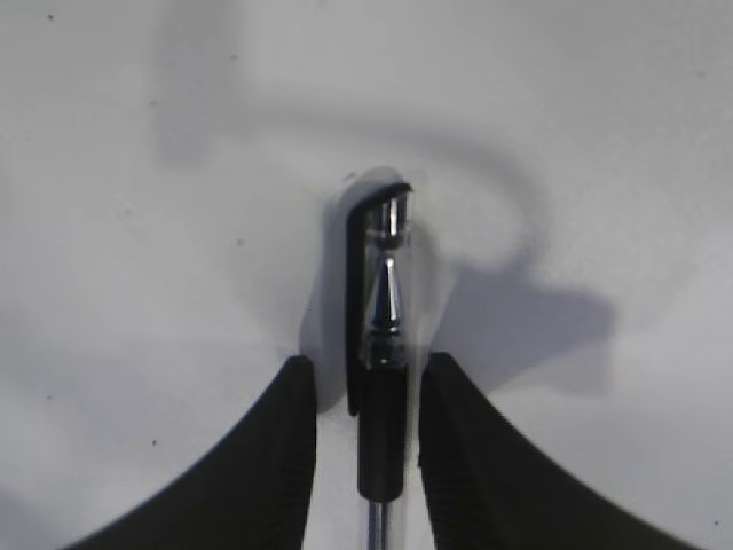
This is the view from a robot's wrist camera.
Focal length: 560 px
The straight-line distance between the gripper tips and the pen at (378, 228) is 0.033 metres.
